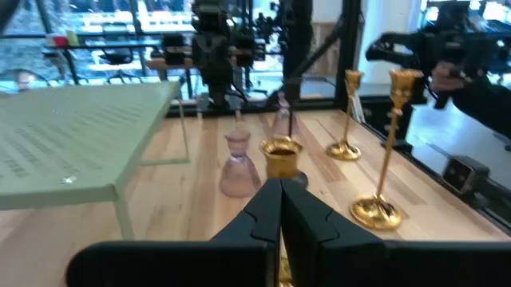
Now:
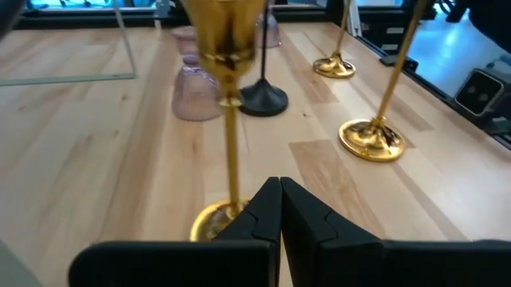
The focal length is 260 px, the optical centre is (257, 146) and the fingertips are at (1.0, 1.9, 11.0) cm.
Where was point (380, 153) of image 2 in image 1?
[383, 223]
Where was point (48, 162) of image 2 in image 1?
[135, 229]
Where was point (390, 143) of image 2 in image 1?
[390, 215]
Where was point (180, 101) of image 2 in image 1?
[226, 181]
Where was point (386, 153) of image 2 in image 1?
[387, 223]
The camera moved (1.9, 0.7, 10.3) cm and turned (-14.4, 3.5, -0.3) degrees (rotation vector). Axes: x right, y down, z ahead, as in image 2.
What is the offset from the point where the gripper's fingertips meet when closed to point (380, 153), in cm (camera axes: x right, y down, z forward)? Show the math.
In image 1: (383, 223)
Lens distortion: small
With the camera's turn undone = (383, 223) rotated by (14.4, -3.5, 0.3) degrees = (359, 155)
Parallax in x = 359 - 380 = -21 px
Pixels from centre = 359 - 257 = 102 px
Depth = (focal length * move right - pixels from centre * move ahead) / parallax = (260 * 1.9 - 102 * 10.3) / (-21) = (494 - 1050.6) / (-21) = -556.6 / (-21) = 26.5 cm
Right of the camera ≈ 12.7 cm
Down from the camera ≈ 0.8 cm
Offset = (right, down, depth) - fingertips = (12.7, 0.8, 26.5) - (1.0, 1.9, 11.0) = (11.7, -1.1, 15.5) cm
Is that point where the fingertips would close? no
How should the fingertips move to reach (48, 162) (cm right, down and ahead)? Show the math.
In image 1: (135, 229)
Lens distortion: small
With the camera's turn undone = (135, 229) rotated by (14.4, -3.5, 0.3) degrees = (121, 162)
Parallax in x = 121 - 48 = 73 px
Pixels from centre = 121 - 257 = -136 px
Depth = (focal length * move right - pixels from centre * move ahead) / parallax = (260 * 1.9 - (-136) * 10.3) / 73 = (494 - (-1400.8)) / 73 = 1894.8 / 73 = 26.0 cm
Right of the camera ≈ -21.3 cm
Down from the camera ≈ 1.6 cm
Offset = (right, down, depth) - fingertips = (-21.3, 1.6, 26.0) - (1.0, 1.9, 11.0) = (-22.3, -0.3, 15.0) cm
Is that point where the fingertips would close? no
